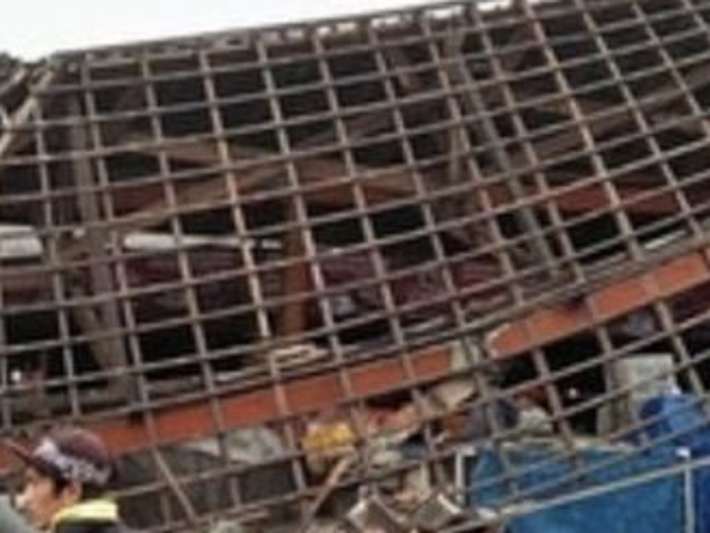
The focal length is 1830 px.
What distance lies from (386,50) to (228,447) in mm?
4886

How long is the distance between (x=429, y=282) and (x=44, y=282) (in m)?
2.78

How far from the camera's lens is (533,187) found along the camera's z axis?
44.7ft

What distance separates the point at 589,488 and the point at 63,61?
6.12 m

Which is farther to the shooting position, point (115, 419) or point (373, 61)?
point (373, 61)

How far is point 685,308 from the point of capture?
536 inches

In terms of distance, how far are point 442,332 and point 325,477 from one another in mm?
1487

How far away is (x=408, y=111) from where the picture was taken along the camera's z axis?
14661 millimetres

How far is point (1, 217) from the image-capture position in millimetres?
12990

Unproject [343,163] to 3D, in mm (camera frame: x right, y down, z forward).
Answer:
(-94, -777, 13891)

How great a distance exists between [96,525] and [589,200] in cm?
958

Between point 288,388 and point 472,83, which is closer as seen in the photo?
point 288,388

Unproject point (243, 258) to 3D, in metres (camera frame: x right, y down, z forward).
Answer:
(-0.80, -0.05, 13.05)

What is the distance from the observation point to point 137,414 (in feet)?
37.9

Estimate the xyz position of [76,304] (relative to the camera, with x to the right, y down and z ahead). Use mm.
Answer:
(-1864, 253, 12164)

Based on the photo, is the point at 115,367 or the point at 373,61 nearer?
the point at 115,367

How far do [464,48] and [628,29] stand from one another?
1.49 meters

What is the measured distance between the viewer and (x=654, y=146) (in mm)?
14033

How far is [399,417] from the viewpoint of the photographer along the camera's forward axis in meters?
11.8

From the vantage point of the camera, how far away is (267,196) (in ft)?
43.1

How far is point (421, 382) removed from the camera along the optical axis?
12096 mm
